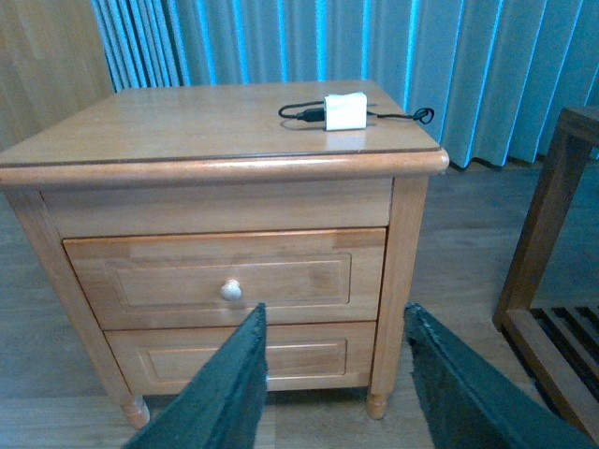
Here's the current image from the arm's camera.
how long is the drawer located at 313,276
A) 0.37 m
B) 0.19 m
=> A
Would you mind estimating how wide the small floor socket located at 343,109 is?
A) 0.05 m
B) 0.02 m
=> A
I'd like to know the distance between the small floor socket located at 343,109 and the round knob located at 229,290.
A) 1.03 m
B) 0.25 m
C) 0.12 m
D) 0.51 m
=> B
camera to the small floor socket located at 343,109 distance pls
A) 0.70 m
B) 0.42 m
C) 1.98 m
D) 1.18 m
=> B
